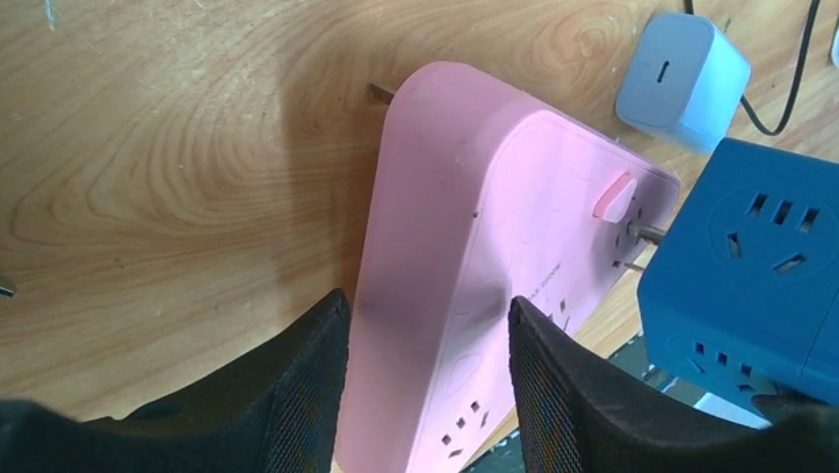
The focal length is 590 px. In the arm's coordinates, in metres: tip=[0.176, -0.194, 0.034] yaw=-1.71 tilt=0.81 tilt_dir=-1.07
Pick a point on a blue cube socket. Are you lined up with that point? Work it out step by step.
Blue cube socket: pixel (789, 288)
Spot straight below the gripper: (427, 299)
Error right in the image ~ 0.069 m
Error up in the image ~ 0.006 m
Image right, in the arm's axes = (cos(yaw), sin(yaw)) = (cos(-1.71), sin(-1.71)) = (-0.139, -0.990)
Image up, in the arm's axes = (-sin(yaw), cos(yaw)) = (0.990, -0.139)
Move = error right * image right + error up * image up = 0.069 * (-0.139, -0.990) + 0.006 * (0.990, -0.139) = (-0.004, -0.069) m
Goal = tip + move = (0.176, -0.194) + (-0.004, -0.069) = (0.172, -0.263) m
Length of the move = sqrt((-0.004)**2 + (-0.069)**2) = 0.069 m
Lined up (within 0.02 m)? 0.069 >= 0.02, so no
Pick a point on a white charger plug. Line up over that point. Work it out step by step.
White charger plug: pixel (688, 71)
Spot straight below the gripper: (427, 299)
Error right in the image ~ 0.121 m
Error up in the image ~ 0.045 m
Image right, in the arm's axes = (cos(yaw), sin(yaw)) = (cos(-1.71), sin(-1.71)) = (-0.139, -0.990)
Image up, in the arm's axes = (-sin(yaw), cos(yaw)) = (0.990, -0.139)
Move = error right * image right + error up * image up = 0.121 * (-0.139, -0.990) + 0.045 * (0.990, -0.139) = (0.028, -0.126) m
Goal = tip + move = (0.176, -0.194) + (0.028, -0.126) = (0.204, -0.320) m
Length of the move = sqrt(0.028**2 + (-0.126)**2) = 0.129 m
Lined up before moving (within 0.02 m)? 0.129 >= 0.02, so no
